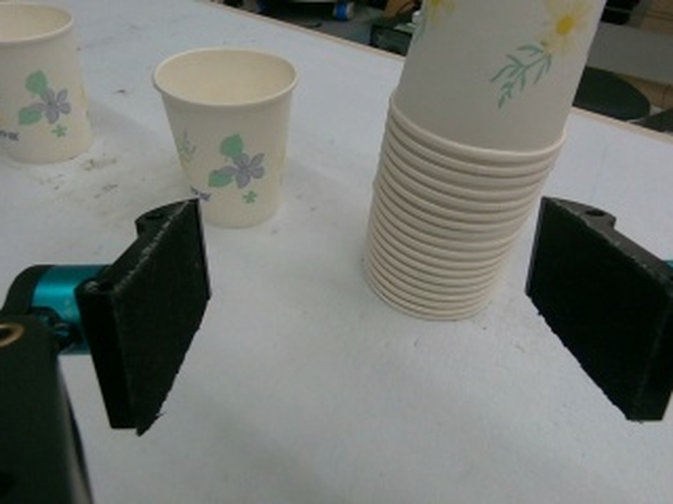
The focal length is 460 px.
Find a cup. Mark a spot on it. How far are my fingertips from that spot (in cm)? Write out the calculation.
Where the fingertips would meet: at (368, 278), depth ~ 11.2 cm
Cup: at (226, 87), depth ~ 26.1 cm
Ahead = object depth - fingertip depth = 26.1 - 11.2 = 14.9 cm
Right of the fingertips ~ -6.9 cm
Down from the fingertips ~ -10.1 cm
Straight-line distance = sqrt(ahead**2 + right**2 + down**2) = sqrt(14.9**2 + (-6.9)**2 + (-10.1)**2) = 19.3 cm
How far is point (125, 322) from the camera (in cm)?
6.9
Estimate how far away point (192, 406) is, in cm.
18.0
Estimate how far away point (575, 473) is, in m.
0.17
